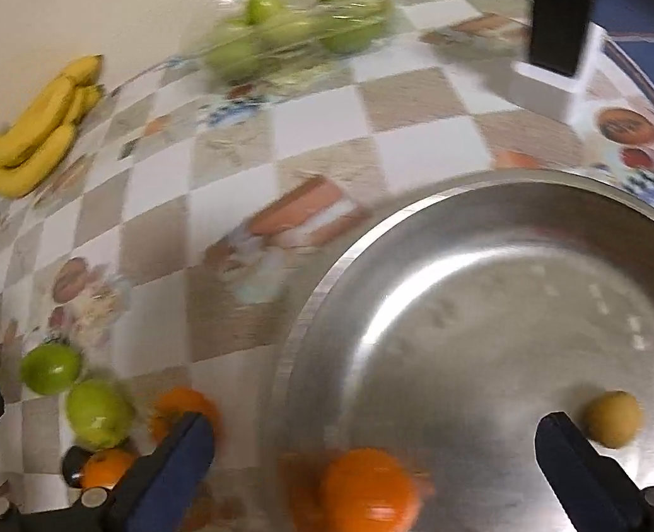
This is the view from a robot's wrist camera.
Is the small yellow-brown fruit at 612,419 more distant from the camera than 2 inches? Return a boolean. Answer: true
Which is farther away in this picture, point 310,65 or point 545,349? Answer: point 310,65
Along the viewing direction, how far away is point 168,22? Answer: approx. 14.5 inches
